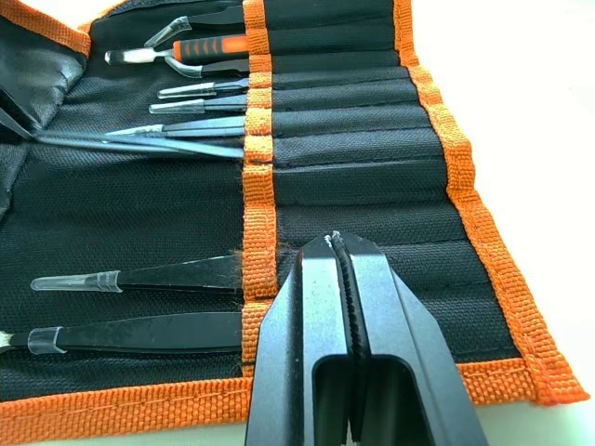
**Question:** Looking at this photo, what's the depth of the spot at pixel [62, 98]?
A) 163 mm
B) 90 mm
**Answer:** A)

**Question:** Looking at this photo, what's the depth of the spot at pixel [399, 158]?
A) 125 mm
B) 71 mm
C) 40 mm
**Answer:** A)

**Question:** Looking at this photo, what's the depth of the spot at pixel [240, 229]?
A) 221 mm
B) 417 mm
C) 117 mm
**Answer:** C)

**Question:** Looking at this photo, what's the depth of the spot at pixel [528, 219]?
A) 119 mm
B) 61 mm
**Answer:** A)

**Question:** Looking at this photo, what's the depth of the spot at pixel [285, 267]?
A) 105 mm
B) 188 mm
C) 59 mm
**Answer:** A)

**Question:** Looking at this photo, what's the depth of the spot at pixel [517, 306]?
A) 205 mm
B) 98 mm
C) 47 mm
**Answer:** B)

